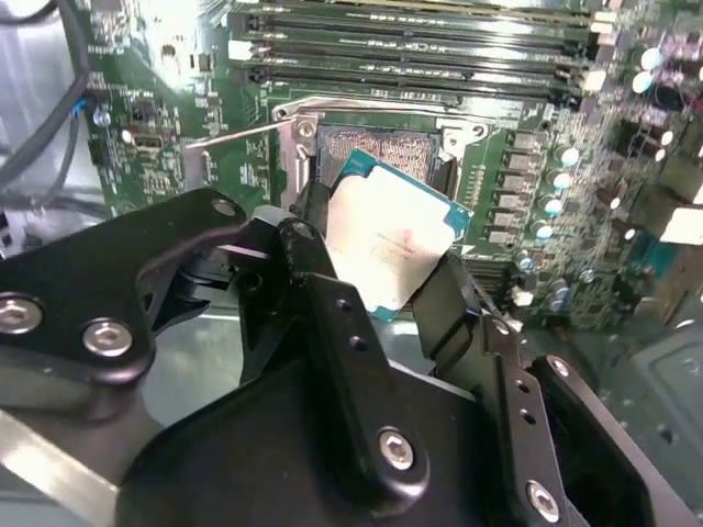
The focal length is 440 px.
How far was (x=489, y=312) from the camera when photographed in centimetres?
13.0

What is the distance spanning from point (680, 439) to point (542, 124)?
15.4cm

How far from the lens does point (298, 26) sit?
0.19 metres

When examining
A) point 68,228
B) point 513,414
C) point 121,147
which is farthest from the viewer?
point 68,228

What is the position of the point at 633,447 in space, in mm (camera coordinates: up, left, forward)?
(-40, -61, 93)

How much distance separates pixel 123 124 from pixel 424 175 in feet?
0.50

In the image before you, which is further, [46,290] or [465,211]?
[465,211]

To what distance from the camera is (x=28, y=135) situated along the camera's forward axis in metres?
0.23

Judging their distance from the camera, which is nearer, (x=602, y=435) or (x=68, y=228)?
(x=602, y=435)

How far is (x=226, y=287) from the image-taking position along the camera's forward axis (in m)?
0.10

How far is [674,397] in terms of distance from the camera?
0.639 feet

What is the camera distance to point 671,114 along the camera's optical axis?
202 mm

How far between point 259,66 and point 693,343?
0.24 metres

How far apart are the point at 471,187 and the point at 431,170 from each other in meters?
0.03

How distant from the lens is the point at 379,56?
193mm

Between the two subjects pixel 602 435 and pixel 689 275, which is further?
pixel 689 275

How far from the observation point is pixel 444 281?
0.14m

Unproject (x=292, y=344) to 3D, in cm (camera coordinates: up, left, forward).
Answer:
(-1.7, 1.2, 8.9)

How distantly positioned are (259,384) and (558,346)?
0.784 ft

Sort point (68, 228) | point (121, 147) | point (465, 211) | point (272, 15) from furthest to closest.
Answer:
point (68, 228) → point (121, 147) → point (272, 15) → point (465, 211)

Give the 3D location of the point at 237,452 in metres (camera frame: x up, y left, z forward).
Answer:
(-0.026, 0.015, 0.059)

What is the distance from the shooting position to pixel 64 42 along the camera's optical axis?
8.11 inches

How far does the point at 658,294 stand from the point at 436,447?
8.66 inches
